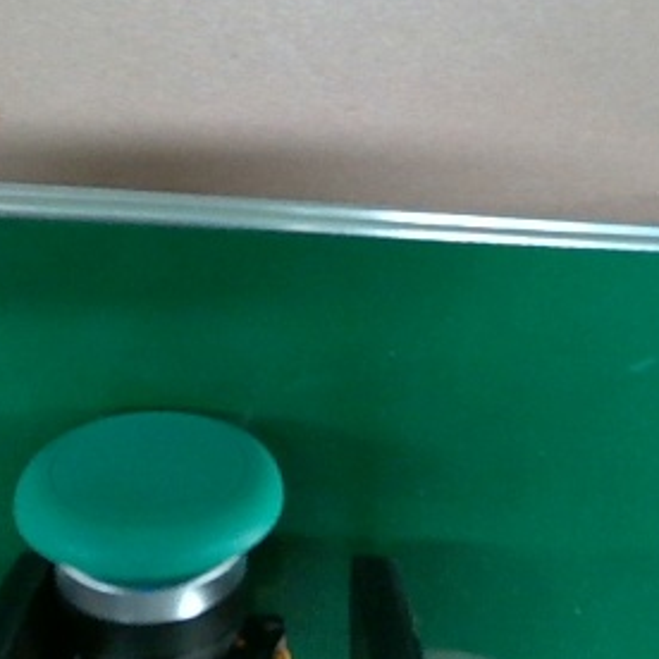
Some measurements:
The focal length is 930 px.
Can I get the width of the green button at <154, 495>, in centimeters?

3.8 centimeters

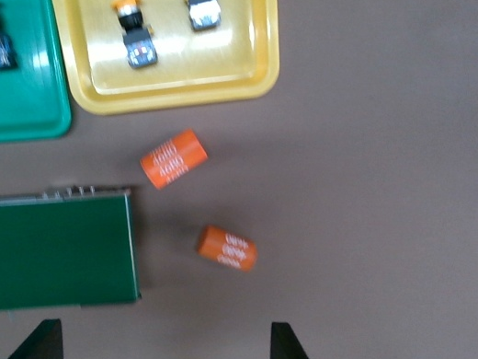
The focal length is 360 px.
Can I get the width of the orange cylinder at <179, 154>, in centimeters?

4.6 centimeters

